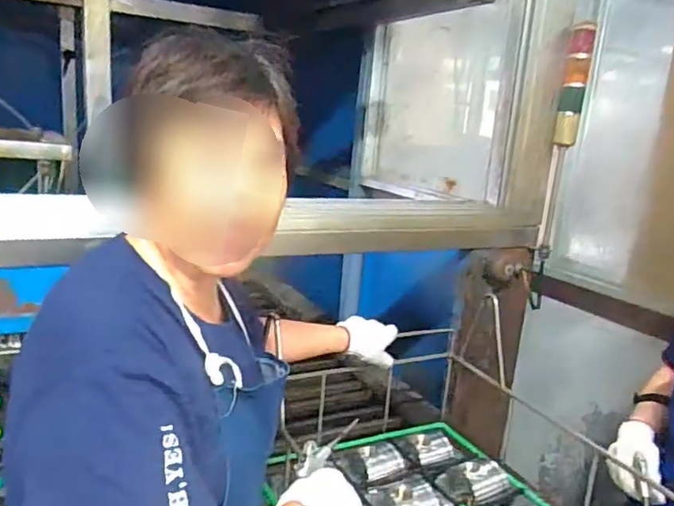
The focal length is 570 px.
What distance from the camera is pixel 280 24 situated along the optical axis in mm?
2058

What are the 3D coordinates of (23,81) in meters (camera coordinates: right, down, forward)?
(-1.249, -0.683, 2.269)

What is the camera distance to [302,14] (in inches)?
80.88

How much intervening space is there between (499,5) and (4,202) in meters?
1.356

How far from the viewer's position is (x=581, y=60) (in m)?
1.343

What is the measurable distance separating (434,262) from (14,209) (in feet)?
4.124

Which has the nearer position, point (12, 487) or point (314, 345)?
point (12, 487)

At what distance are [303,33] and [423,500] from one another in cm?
167.7

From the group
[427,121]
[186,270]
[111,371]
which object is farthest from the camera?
[427,121]

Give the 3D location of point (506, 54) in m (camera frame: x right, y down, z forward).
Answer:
(0.414, -0.482, 1.390)

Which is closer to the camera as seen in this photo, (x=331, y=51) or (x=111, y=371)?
(x=111, y=371)

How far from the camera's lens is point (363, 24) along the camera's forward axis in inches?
77.25

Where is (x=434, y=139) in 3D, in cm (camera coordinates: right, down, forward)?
(32.8, -37.8, 190.1)

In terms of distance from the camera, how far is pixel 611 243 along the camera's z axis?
156.6cm

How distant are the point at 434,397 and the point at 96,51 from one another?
3.745 feet

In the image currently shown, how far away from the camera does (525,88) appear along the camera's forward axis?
1.371 meters

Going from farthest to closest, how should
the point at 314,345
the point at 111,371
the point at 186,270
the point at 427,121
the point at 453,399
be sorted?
the point at 427,121
the point at 453,399
the point at 314,345
the point at 186,270
the point at 111,371

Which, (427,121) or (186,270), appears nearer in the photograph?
(186,270)

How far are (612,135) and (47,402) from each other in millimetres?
1634

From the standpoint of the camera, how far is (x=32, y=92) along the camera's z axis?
2296 mm

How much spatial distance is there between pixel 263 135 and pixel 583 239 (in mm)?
1342

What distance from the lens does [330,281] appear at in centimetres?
228.3

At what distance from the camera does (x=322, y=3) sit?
199.6 cm
